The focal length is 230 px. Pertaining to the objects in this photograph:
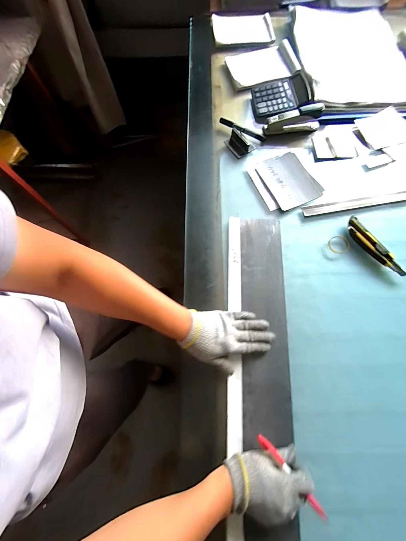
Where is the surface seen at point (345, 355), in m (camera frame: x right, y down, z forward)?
(0.289, 0.174, 0.458)

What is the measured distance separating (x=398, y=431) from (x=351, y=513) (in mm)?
162

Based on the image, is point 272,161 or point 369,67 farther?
point 369,67

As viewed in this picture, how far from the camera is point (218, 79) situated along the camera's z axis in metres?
0.691

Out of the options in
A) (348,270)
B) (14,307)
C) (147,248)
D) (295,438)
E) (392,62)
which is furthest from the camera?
(147,248)

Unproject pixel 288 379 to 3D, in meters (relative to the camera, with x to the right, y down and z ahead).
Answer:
(0.164, 0.210, 0.432)

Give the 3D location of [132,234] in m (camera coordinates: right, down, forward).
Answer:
(-0.467, -0.234, 1.483)

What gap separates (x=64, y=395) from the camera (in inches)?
13.42

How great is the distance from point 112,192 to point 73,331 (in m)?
1.237

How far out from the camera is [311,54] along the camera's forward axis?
2.449 feet

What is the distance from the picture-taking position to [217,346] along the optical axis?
0.410 metres

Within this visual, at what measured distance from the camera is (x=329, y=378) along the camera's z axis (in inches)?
17.45

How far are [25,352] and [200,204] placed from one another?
17.46 inches

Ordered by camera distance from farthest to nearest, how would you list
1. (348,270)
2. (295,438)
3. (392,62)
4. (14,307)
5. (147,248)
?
(147,248)
(392,62)
(348,270)
(295,438)
(14,307)

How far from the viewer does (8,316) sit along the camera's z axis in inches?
8.40

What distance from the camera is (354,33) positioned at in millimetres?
731

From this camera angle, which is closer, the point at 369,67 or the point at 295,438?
the point at 295,438

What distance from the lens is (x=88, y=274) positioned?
30.2 centimetres

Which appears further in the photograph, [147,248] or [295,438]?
[147,248]

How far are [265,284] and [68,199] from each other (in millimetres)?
1513

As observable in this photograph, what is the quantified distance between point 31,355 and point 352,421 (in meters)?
0.526

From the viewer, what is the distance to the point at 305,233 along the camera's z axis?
20.88 inches

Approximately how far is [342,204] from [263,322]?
35.5cm
